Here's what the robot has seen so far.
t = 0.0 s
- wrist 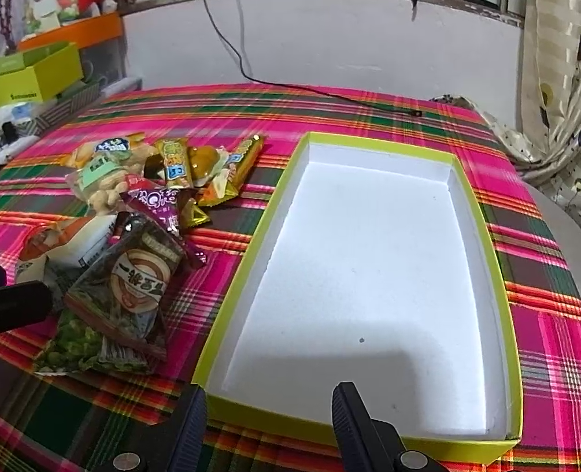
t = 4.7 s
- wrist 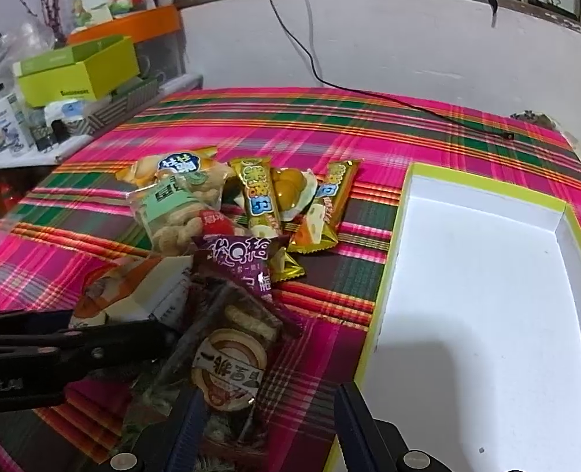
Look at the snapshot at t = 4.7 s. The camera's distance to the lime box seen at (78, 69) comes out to 54.8 cm.
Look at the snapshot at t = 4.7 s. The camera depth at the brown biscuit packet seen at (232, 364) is 15.8 cm.
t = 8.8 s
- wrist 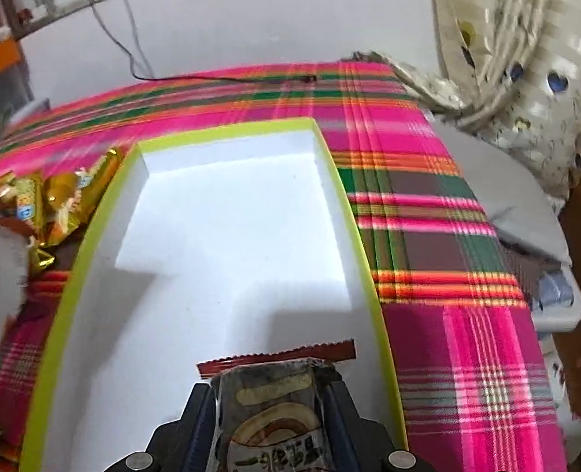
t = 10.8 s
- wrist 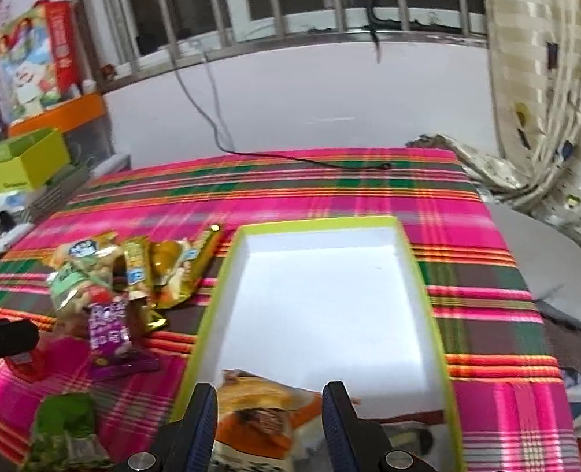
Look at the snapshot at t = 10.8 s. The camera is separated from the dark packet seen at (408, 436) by 14.8 cm.
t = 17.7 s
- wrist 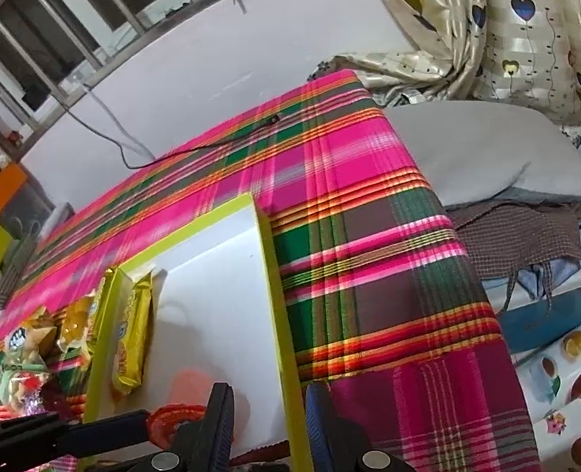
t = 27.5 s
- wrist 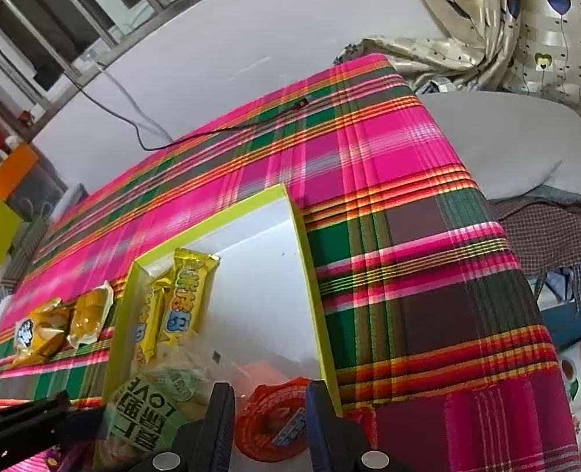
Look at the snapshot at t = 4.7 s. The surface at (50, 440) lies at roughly 15.1 cm from the camera.
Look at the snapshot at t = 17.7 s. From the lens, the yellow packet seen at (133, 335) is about 25.2 cm away.
